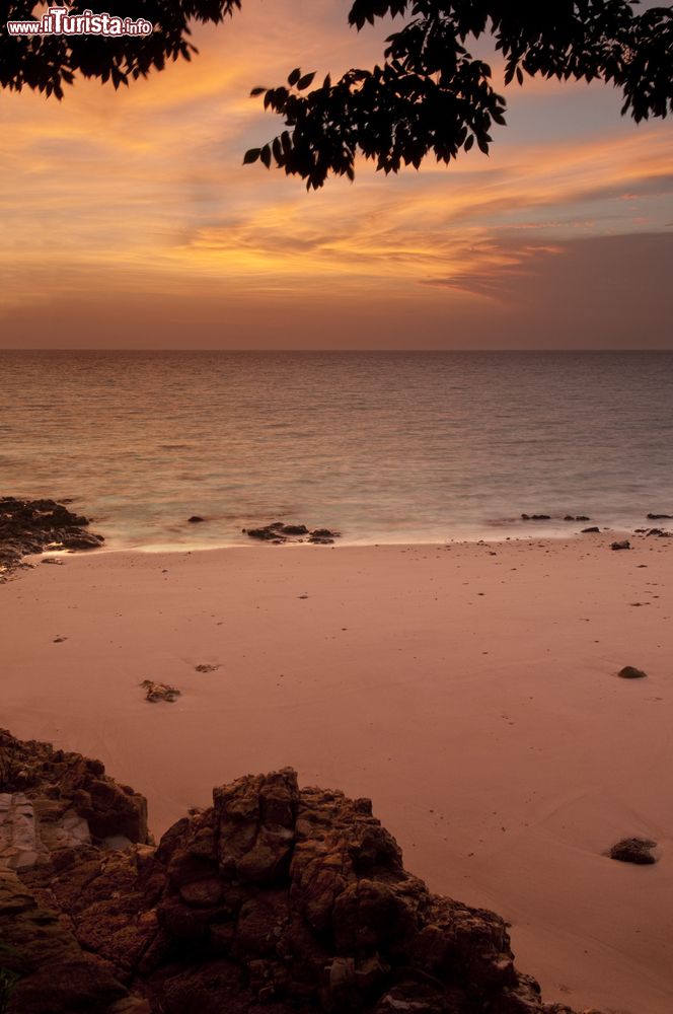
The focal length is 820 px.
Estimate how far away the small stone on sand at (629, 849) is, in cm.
568.0
